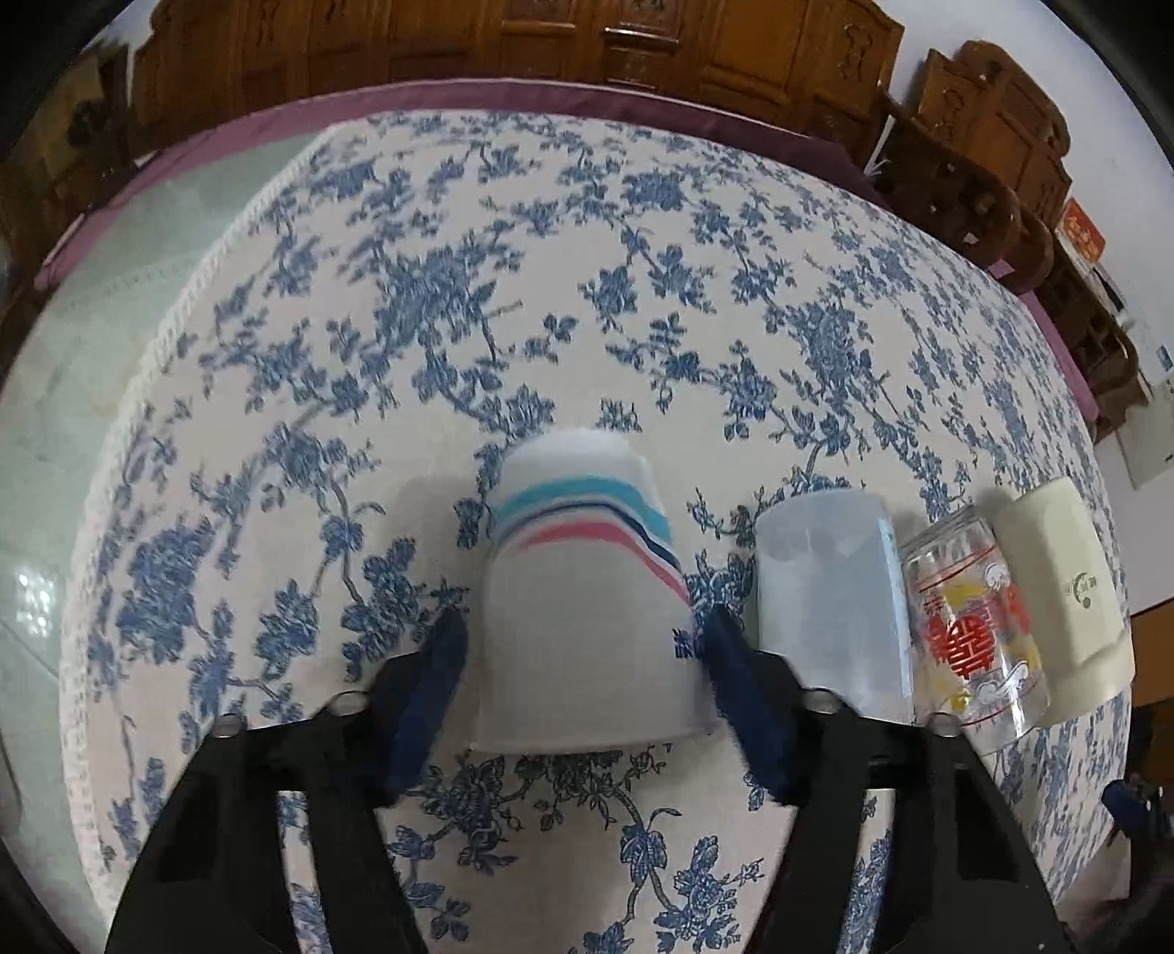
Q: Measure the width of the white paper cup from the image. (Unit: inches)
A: 2.1 in.
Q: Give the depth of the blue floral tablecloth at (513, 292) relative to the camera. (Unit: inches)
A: 8.4 in.
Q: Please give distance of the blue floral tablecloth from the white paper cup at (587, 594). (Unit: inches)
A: 6.8 in.
